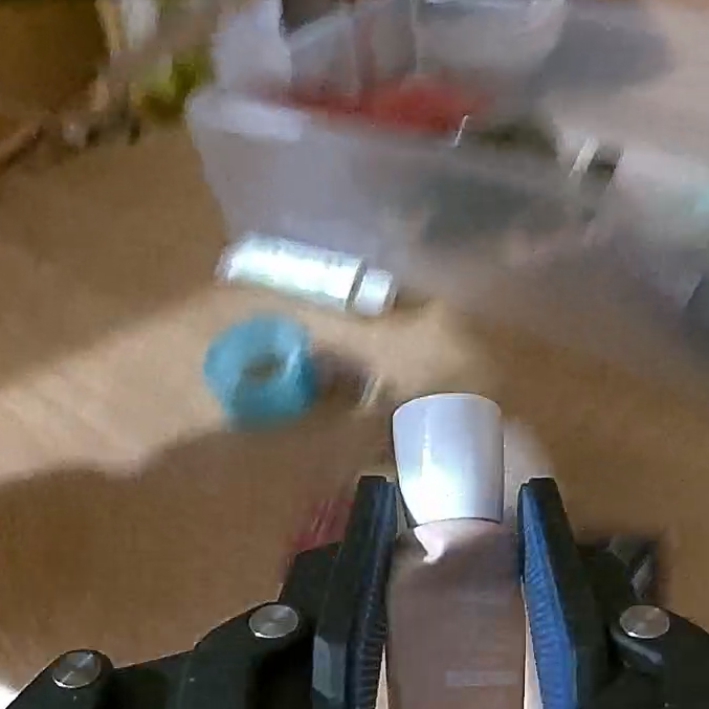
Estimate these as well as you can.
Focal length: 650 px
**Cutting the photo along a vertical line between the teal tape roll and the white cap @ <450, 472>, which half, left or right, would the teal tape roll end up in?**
Left.

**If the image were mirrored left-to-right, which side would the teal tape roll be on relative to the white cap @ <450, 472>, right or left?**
Right.

